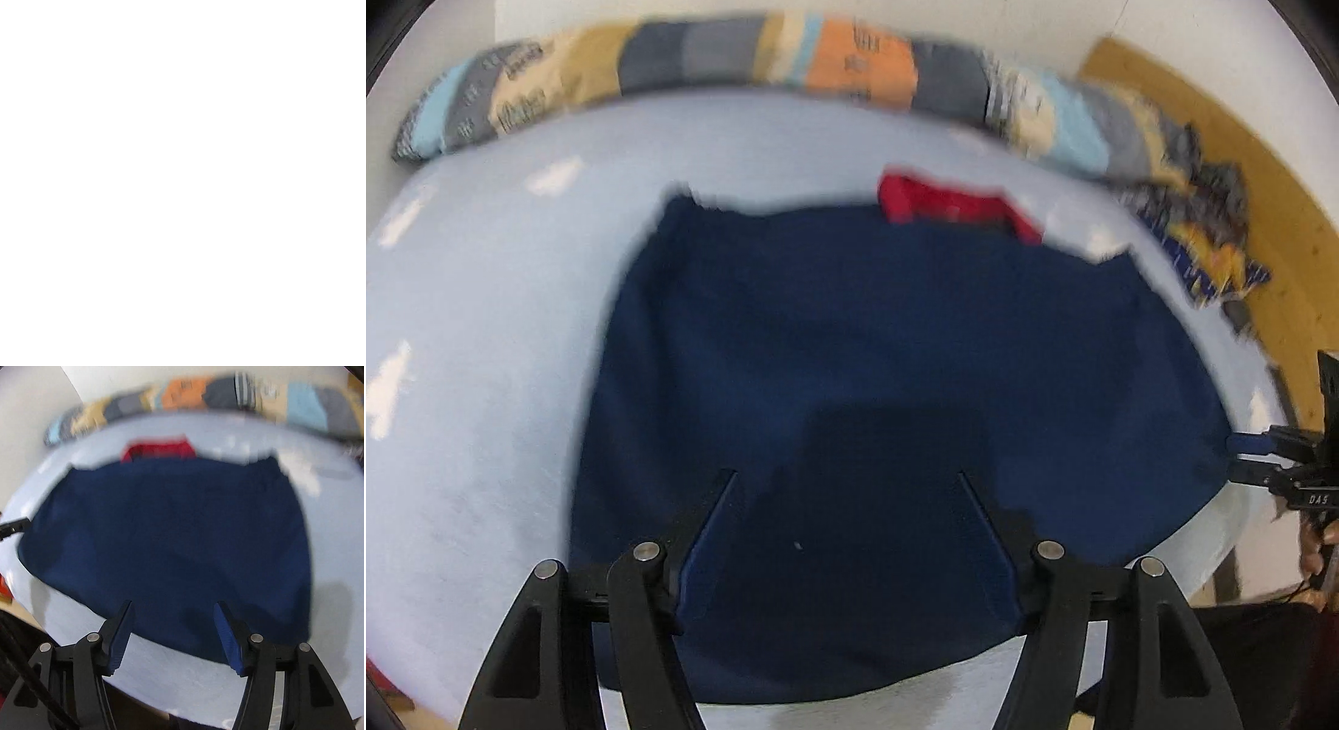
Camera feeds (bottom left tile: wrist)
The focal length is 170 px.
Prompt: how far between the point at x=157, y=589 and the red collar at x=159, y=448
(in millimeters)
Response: 340 mm

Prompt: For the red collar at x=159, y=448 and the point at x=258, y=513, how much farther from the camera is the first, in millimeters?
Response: 136 mm

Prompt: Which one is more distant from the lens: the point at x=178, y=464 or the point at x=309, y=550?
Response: The point at x=178, y=464

